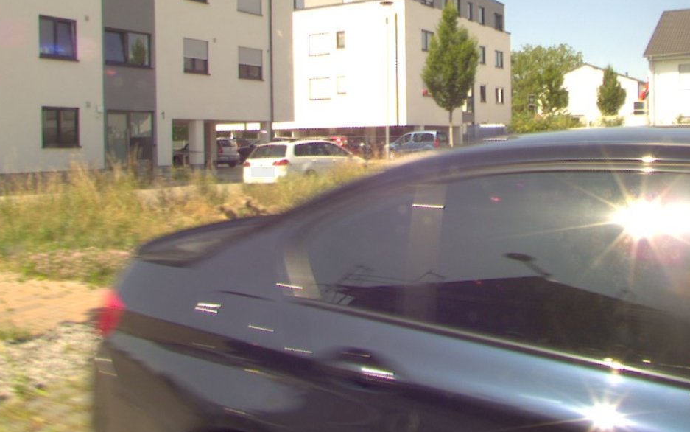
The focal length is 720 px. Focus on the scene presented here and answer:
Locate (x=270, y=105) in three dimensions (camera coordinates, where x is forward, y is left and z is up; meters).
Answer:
(33.36, 3.42, 4.95)

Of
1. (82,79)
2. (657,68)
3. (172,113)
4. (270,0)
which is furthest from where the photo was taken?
(657,68)

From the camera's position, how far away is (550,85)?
40538 millimetres

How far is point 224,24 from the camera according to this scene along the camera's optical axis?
30.5 meters

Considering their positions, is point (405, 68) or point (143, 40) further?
point (405, 68)

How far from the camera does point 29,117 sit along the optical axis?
2322 centimetres

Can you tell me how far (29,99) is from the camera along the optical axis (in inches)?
912

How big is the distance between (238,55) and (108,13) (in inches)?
273

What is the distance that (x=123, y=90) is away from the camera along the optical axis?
26240 millimetres

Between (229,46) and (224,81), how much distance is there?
5.01 feet

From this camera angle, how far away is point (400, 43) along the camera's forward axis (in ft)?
146

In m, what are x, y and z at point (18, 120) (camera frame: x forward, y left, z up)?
(22.94, 10.21, 2.91)

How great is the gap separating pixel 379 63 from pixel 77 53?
23933 millimetres

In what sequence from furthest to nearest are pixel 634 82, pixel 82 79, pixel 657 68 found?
pixel 634 82 > pixel 657 68 > pixel 82 79

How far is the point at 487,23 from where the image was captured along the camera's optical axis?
182 ft

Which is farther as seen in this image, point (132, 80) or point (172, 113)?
point (172, 113)

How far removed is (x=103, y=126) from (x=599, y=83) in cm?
5197

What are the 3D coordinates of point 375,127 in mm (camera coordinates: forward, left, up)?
(48751, -2060, 5759)

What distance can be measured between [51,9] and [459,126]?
3333cm

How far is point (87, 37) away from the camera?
81.5 ft

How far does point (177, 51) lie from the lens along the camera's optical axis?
2832cm

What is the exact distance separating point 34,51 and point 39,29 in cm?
73
